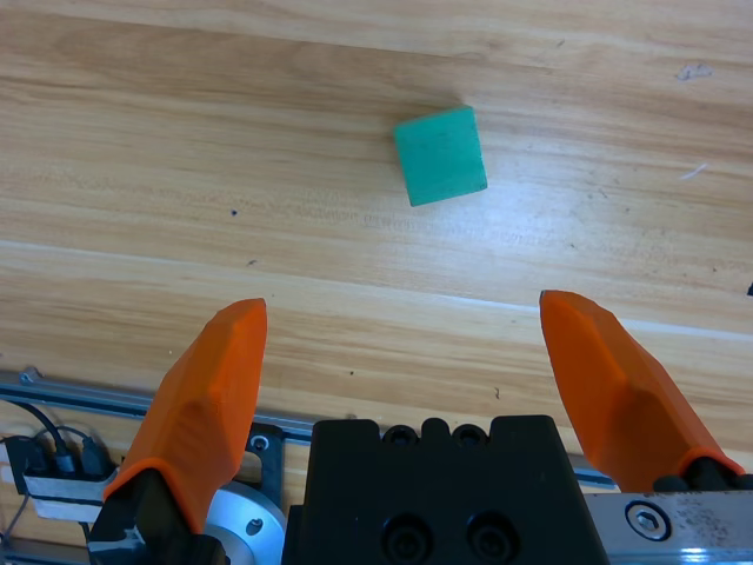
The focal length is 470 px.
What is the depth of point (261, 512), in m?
0.35
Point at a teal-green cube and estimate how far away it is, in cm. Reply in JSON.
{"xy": [438, 144], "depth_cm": 22.8}
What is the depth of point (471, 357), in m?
0.32
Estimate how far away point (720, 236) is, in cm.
27.3
